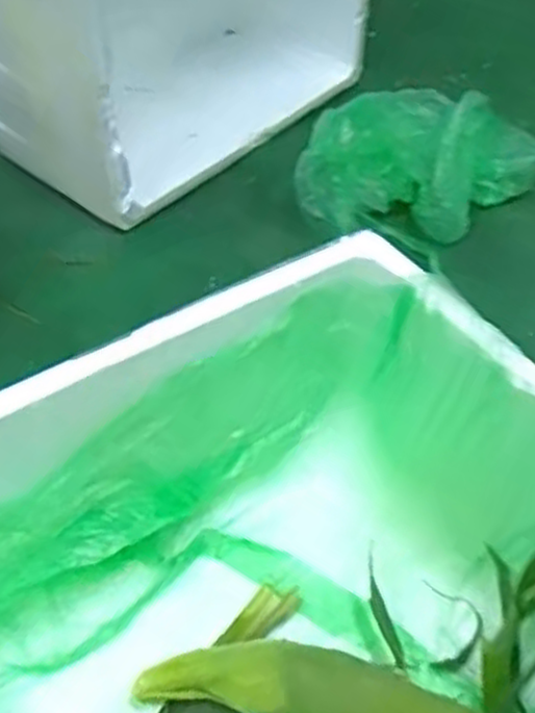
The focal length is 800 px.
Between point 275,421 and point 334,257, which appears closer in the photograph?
point 334,257

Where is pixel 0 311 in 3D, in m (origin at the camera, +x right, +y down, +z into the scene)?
(-0.341, -0.058, 1.041)

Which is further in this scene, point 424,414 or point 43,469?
point 424,414

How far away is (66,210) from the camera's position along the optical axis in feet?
4.032

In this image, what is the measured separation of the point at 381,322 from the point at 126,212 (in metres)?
0.519

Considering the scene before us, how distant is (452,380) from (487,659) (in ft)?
0.807

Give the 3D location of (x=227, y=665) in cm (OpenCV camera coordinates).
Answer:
(-3.4, 26.6, 71.5)

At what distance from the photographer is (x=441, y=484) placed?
79.2 cm

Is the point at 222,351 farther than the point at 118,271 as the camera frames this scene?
No

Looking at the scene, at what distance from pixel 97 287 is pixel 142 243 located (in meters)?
0.095

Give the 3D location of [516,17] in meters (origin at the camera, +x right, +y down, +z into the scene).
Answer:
(0.579, -0.789, 1.785)

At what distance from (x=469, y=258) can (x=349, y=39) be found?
1.727 ft

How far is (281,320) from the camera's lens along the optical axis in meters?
0.716

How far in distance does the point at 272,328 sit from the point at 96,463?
18.9 cm

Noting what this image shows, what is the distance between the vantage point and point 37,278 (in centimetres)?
115.6

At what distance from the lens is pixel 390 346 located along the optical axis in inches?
29.85

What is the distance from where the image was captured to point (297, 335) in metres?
0.740

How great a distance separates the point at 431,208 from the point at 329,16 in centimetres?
47.7

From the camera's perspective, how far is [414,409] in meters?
0.772

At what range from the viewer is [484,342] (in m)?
0.643

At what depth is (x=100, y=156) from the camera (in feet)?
3.735

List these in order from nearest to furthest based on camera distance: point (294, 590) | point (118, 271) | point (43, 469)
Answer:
point (43, 469) < point (294, 590) < point (118, 271)

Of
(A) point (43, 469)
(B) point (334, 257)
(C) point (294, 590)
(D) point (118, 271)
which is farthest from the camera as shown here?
(D) point (118, 271)
